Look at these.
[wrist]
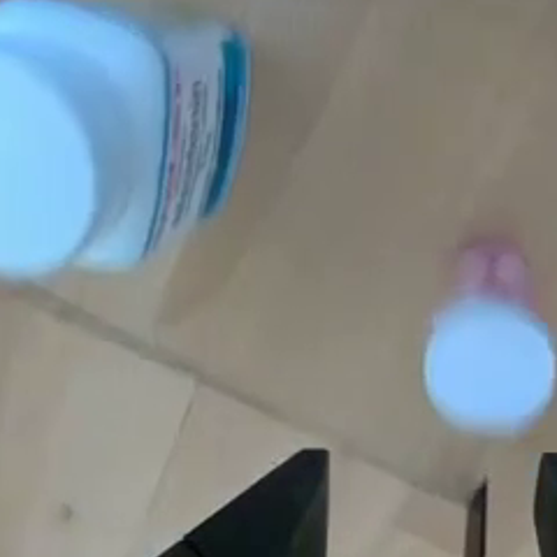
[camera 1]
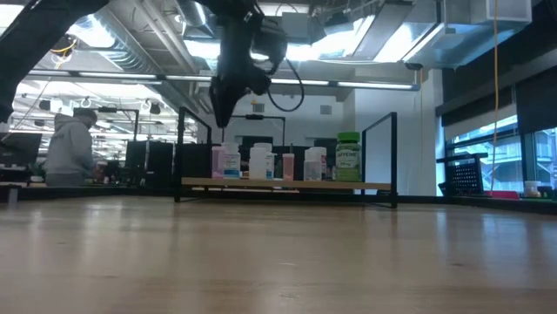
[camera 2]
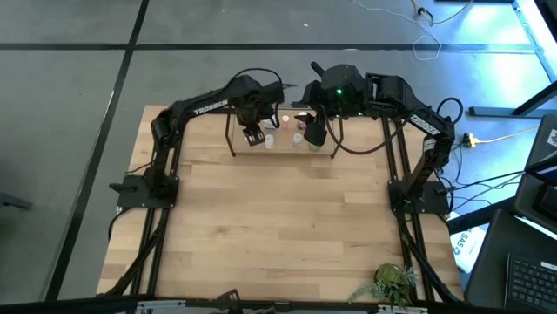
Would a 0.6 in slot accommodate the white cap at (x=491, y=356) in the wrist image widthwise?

no

